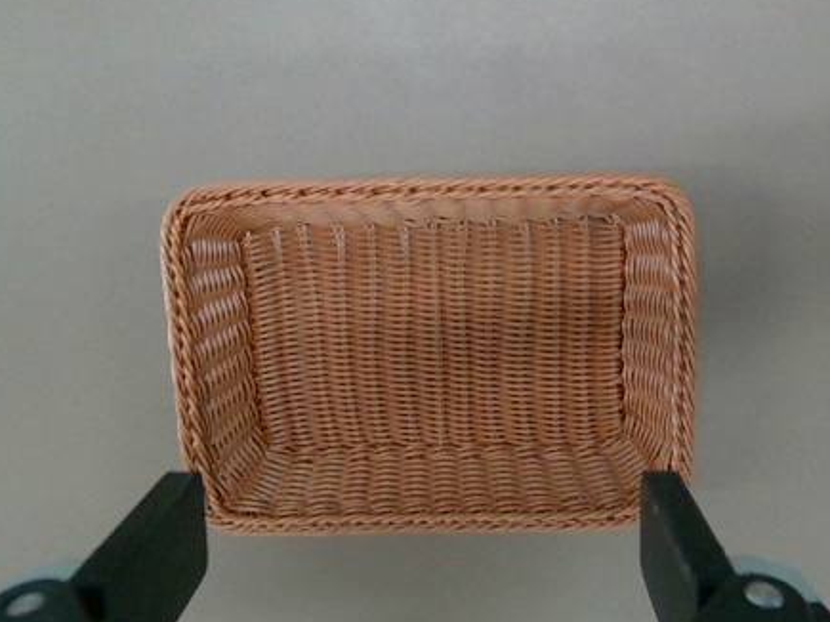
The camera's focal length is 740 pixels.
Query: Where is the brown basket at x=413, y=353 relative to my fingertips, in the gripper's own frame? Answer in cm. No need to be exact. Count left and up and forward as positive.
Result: (3, -8, 37)
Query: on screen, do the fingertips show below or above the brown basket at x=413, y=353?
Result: Below.
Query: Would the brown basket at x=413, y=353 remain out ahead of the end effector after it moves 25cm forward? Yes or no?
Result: Yes.
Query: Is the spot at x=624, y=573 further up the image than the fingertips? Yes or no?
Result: No.
